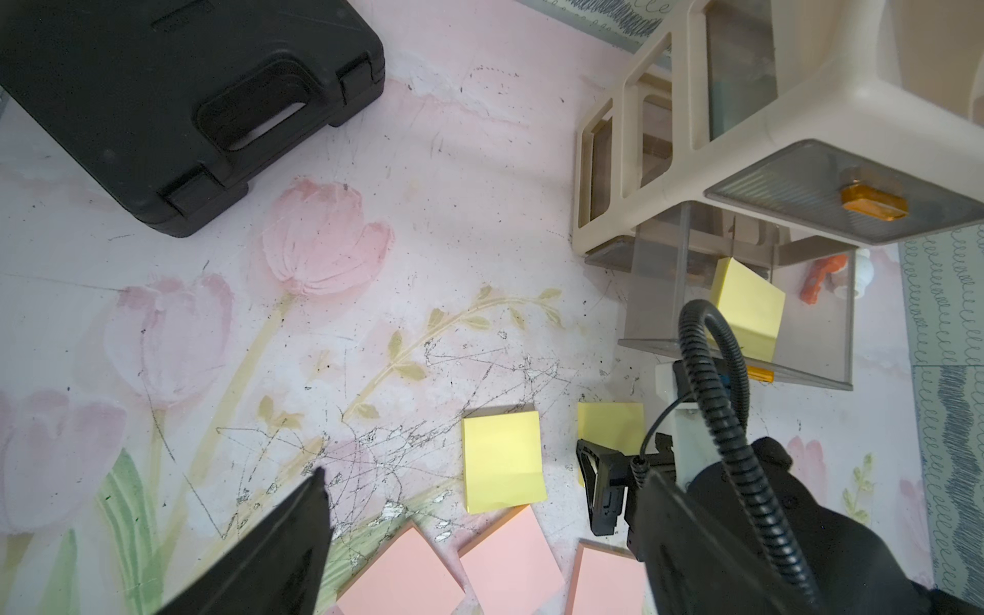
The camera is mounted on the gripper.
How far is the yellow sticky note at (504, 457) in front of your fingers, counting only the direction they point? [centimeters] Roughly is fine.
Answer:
17cm.
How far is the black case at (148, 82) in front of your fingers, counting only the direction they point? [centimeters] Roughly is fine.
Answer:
22cm.
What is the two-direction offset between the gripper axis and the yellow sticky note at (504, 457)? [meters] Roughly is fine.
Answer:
It's 0.02m to the right and 0.18m down.
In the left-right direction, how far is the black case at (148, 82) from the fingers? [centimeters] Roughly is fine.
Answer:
24cm to the left.
